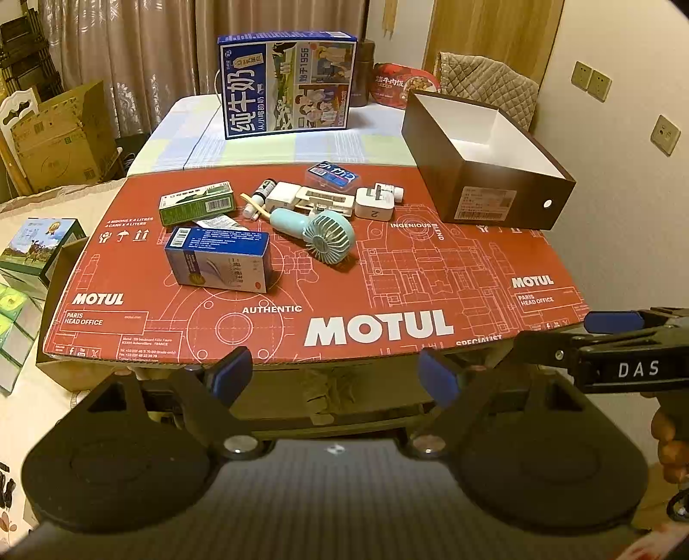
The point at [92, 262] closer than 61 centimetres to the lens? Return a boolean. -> true
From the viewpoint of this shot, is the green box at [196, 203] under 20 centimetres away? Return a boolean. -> false
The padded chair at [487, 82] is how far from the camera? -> about 82.4 centimetres
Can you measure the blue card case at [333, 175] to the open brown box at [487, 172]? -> about 24.4 centimetres
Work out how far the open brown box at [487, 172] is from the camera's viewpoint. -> about 42.1 centimetres
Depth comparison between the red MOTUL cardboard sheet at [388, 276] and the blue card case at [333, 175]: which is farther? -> the blue card case
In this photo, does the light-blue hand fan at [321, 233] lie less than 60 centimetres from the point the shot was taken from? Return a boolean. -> true
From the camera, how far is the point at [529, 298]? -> about 40.2 centimetres
